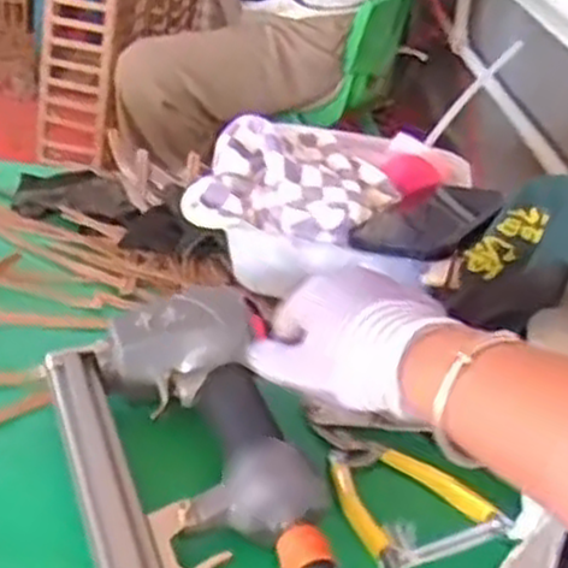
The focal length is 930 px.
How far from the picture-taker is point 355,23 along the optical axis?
5.559 feet

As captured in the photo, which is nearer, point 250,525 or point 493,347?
point 493,347

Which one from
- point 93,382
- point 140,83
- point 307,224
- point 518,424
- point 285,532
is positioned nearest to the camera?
point 518,424

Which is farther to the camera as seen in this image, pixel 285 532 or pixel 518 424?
pixel 285 532

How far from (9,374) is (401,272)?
0.965ft

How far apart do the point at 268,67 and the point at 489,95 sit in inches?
16.23

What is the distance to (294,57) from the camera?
67.00 inches

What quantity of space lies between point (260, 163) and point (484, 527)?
1.139 ft

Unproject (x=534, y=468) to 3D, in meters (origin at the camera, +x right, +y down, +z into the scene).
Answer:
(0.114, 0.084, 0.441)

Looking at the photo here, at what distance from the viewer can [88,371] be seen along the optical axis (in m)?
0.611

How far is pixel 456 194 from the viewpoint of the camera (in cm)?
83.1

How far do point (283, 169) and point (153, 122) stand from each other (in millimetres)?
949

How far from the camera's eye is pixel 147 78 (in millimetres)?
1605

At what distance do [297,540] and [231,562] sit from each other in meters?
0.039

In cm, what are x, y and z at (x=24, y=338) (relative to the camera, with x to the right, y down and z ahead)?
(-20.0, 4.2, 70.5)

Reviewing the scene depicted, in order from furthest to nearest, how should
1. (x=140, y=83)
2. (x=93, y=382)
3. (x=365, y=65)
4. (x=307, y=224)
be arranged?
(x=365, y=65)
(x=140, y=83)
(x=307, y=224)
(x=93, y=382)

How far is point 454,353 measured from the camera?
46.7cm

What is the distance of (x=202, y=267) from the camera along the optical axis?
0.807 metres

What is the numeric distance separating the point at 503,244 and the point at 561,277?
103mm

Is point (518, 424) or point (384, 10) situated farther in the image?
point (384, 10)

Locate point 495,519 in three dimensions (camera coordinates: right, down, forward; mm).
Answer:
(123, 138, 568)

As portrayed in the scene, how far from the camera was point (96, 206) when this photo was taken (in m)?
0.889

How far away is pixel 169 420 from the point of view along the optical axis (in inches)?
24.11
